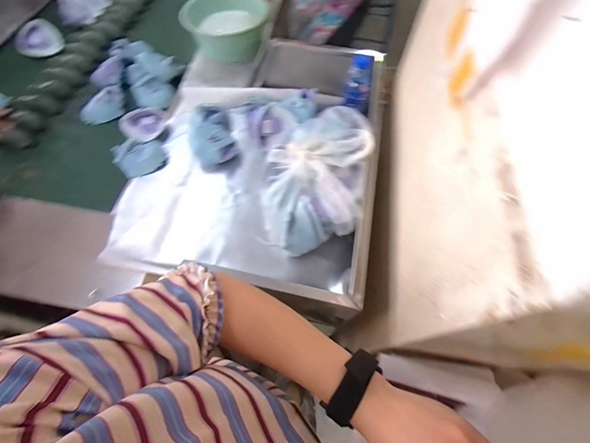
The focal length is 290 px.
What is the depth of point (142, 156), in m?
0.827
